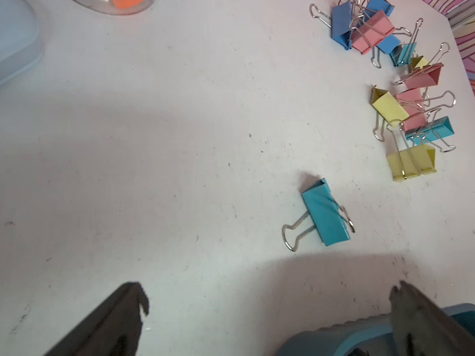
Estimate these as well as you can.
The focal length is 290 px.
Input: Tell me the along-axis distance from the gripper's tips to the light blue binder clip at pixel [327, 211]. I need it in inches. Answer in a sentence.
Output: To be level with the light blue binder clip at pixel [327, 211], the gripper must still advance 5.5 inches.
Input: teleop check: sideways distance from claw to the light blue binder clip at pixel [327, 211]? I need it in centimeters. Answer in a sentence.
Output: The lateral move that lines the hand up with the light blue binder clip at pixel [327, 211] is 5.6 centimeters to the right.
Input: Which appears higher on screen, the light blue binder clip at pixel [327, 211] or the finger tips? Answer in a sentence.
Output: In the photo, the light blue binder clip at pixel [327, 211] appears higher than the finger tips.
